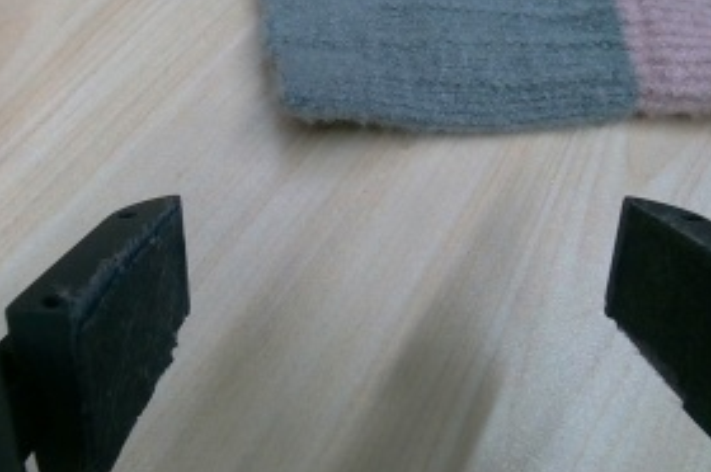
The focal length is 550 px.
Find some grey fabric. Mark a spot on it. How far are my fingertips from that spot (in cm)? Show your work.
Where the fingertips would meet: pixel (397, 229), depth ≈ 11.4 cm
Grey fabric: pixel (443, 21), depth ≈ 15.4 cm
Forward = object depth - fingertip depth = 15.4 - 11.4 = 4.0 cm
Right of the fingertips ≈ 1.6 cm
Down from the fingertips ≈ -5.5 cm
Straight-line distance = √(forward² + right² + down²) = √(4.0² + 1.6² + (-5.5)²) = 7.0 cm
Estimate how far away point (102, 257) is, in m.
0.07
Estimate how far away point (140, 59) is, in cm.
15.2
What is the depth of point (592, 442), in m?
0.12
